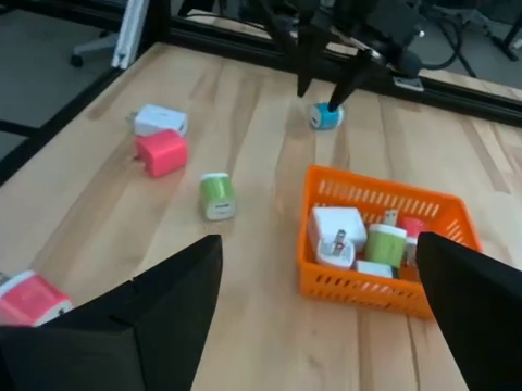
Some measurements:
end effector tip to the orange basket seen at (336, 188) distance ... 228 millimetres
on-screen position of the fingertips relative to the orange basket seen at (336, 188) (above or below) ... below
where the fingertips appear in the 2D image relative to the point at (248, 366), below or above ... above
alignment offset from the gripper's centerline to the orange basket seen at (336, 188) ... 28 millimetres right, then 59 millimetres down
